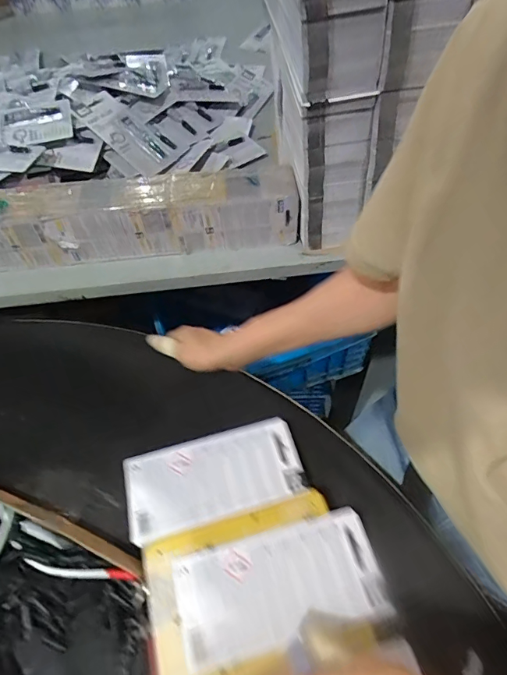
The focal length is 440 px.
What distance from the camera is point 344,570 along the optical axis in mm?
352

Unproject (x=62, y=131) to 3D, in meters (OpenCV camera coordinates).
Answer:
(-0.298, -0.321, 0.682)

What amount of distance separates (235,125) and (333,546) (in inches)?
28.08

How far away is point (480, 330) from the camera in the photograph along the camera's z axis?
0.766 ft

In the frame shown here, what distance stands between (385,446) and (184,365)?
0.843ft

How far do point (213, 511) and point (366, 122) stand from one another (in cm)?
43.5

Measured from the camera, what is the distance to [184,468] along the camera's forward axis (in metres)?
0.42

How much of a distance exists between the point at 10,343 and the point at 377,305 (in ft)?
1.52

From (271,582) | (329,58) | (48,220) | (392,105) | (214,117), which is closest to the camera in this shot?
(271,582)

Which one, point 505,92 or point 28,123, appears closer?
point 505,92

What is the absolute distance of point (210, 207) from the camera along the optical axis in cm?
56.4

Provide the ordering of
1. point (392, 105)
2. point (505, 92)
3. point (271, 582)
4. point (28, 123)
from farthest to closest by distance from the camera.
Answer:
1. point (28, 123)
2. point (392, 105)
3. point (271, 582)
4. point (505, 92)

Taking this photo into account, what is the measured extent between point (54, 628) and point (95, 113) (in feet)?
2.22

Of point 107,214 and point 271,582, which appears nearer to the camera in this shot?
point 271,582

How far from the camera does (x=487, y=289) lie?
0.23m

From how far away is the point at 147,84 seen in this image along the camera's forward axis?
30.73 inches

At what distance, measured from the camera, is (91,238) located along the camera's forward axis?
59.0 cm

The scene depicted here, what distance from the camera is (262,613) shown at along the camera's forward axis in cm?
33.8

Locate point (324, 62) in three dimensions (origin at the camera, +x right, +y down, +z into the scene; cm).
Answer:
(6.9, -26.7, 42.7)

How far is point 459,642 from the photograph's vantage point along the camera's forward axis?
369 mm

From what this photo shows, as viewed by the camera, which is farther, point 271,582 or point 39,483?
point 39,483

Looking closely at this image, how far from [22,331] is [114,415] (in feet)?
0.65

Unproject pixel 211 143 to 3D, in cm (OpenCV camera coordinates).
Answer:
(-7.2, -33.5, 75.5)
